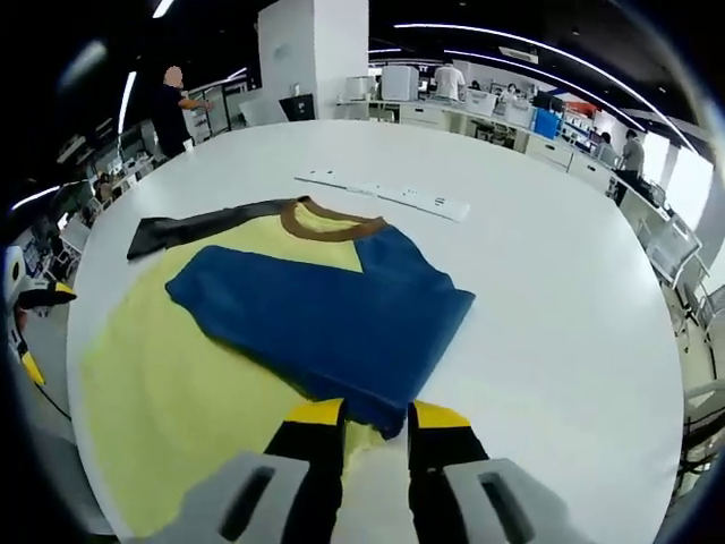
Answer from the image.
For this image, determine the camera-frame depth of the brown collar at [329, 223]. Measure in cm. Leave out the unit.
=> 26
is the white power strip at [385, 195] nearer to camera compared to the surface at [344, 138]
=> yes
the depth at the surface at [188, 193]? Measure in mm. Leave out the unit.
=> 410
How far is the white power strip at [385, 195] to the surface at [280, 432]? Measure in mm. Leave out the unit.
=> 313
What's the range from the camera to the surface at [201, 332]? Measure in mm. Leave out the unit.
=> 169
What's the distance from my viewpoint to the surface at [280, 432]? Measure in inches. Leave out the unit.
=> 3
